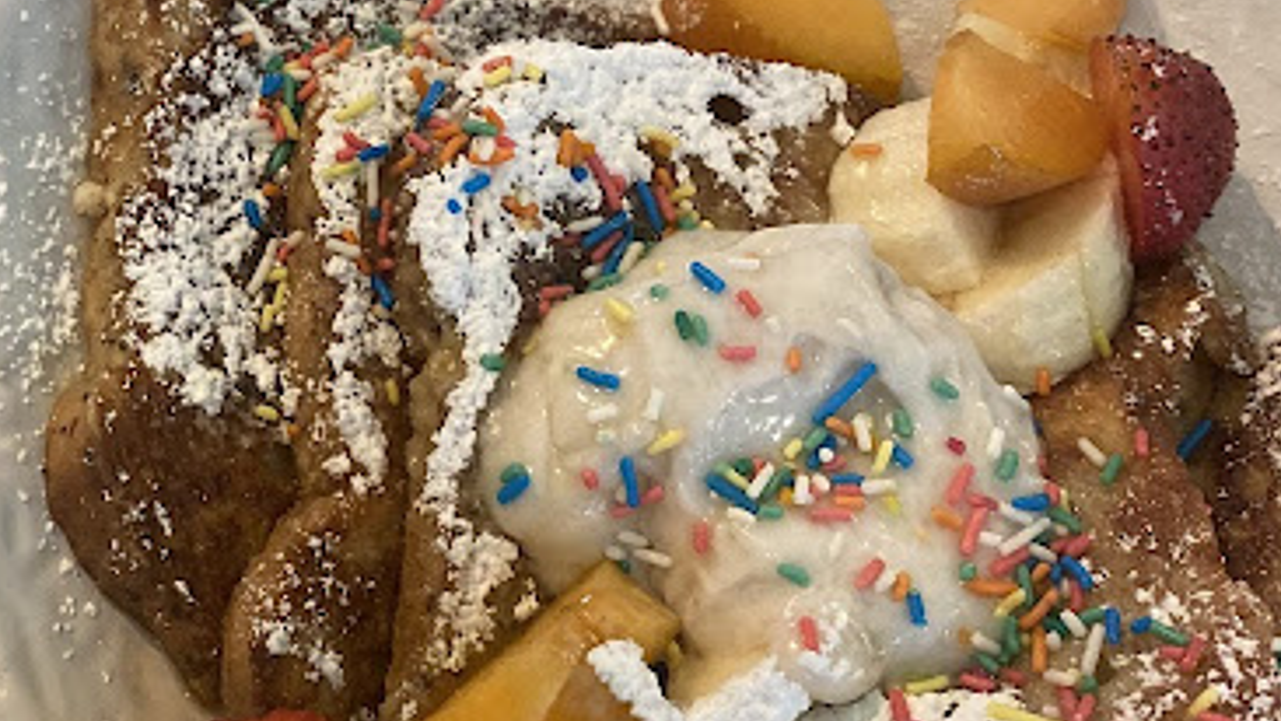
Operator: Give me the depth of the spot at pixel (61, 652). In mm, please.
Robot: 379 mm
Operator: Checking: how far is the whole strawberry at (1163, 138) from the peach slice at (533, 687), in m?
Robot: 0.109 m
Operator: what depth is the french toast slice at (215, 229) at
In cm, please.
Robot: 39.9 cm
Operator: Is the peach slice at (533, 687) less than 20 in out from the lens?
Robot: yep
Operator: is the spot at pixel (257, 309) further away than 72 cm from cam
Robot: nope
